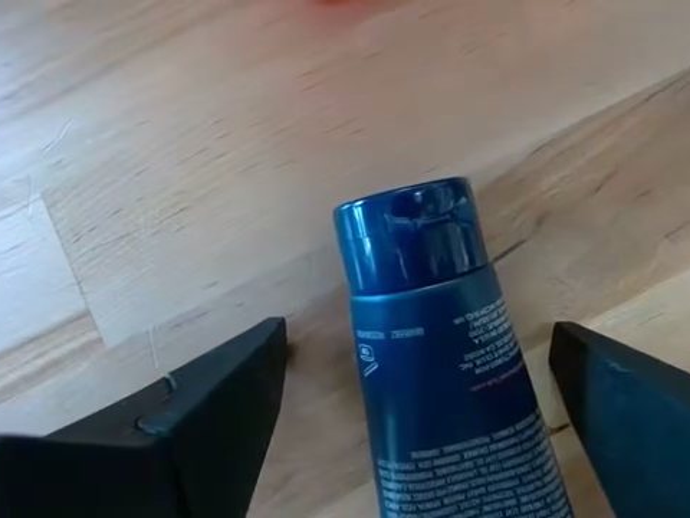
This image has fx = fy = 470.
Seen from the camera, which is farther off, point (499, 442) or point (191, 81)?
Point (191, 81).
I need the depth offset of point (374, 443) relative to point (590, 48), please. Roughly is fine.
-2 cm.
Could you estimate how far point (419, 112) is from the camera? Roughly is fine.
12 cm.
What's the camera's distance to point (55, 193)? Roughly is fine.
12 cm.
